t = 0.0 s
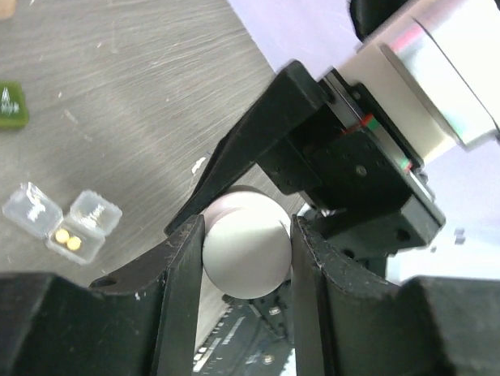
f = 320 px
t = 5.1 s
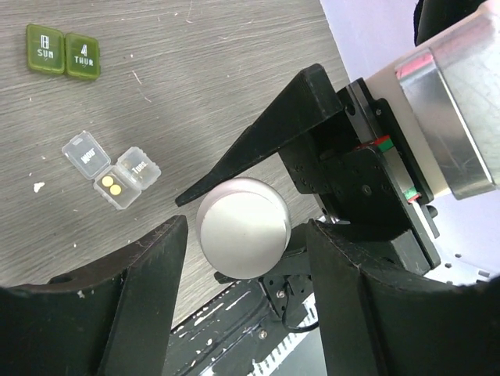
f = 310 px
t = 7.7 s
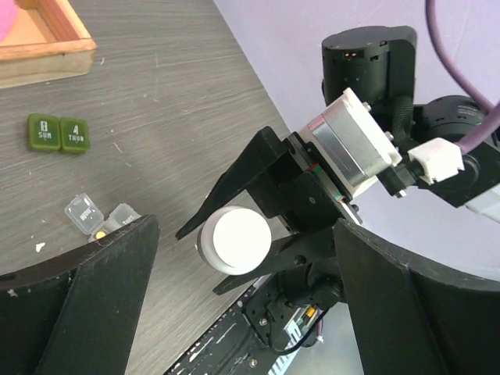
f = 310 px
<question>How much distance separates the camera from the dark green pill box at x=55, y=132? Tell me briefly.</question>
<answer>337 millimeters.</answer>
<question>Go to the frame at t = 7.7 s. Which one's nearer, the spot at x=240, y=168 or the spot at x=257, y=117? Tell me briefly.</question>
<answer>The spot at x=240, y=168, by the look of it.</answer>
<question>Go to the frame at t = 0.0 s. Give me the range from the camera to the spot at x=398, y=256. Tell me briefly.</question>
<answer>It's 329 millimeters away.</answer>
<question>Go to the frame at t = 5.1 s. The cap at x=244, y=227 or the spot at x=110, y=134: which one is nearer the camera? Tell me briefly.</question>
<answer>Should be the cap at x=244, y=227.</answer>
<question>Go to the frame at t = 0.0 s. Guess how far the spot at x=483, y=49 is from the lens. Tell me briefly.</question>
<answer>Looks like 84 millimeters.</answer>
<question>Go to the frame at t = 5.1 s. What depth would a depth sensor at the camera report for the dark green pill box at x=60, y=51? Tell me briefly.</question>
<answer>That's 278 millimeters.</answer>
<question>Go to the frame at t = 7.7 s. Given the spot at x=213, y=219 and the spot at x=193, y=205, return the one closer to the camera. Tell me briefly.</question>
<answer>Going with the spot at x=213, y=219.</answer>
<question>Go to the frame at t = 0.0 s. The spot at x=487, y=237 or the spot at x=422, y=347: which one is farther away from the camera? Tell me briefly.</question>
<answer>The spot at x=487, y=237, it's more distant.</answer>
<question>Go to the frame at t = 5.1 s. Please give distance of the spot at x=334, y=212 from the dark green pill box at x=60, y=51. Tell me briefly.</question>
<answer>Estimated: 280 millimeters.</answer>
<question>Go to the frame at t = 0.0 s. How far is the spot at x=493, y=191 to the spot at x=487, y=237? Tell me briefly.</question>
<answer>They're about 318 millimeters apart.</answer>
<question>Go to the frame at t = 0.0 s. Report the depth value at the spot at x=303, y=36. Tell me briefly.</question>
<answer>Estimated at 562 millimeters.</answer>
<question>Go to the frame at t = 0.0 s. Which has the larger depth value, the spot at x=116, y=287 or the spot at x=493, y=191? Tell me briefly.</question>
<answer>The spot at x=493, y=191 is farther.</answer>
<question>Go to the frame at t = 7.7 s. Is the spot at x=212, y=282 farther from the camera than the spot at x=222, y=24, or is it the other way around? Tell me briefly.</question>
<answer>The more distant is the spot at x=222, y=24.</answer>
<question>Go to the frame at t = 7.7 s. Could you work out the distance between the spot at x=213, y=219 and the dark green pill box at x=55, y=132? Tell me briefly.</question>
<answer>Close to 247 millimeters.</answer>
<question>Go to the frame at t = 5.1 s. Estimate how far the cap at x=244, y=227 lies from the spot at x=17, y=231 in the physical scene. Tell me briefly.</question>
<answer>It's about 241 millimeters.</answer>
